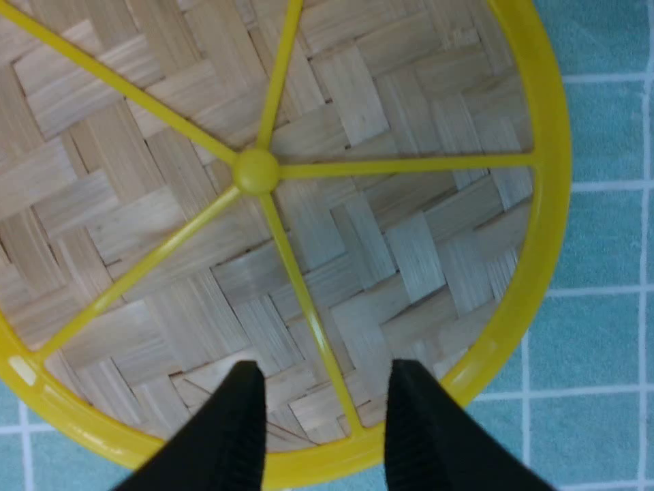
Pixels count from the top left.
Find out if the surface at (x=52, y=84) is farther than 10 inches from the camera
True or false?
False
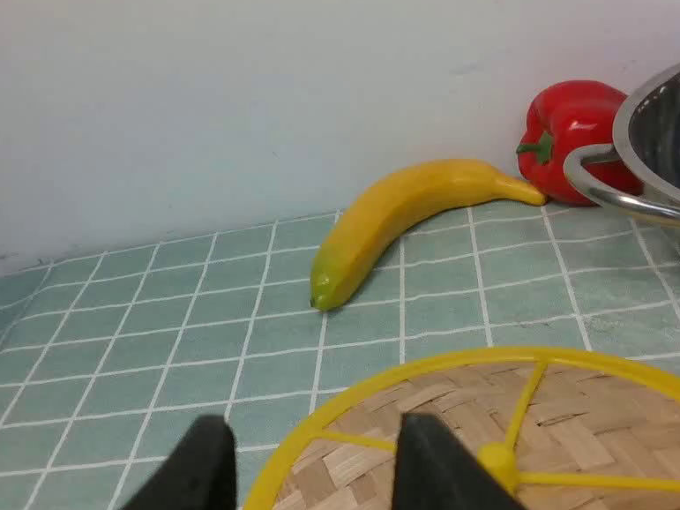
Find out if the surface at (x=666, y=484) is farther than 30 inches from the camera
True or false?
False
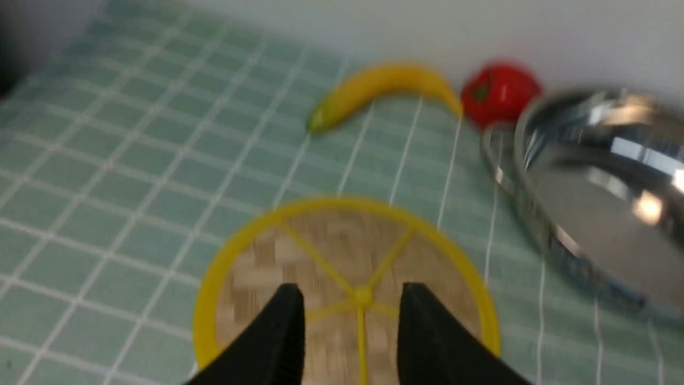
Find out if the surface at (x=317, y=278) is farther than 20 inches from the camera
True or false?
False
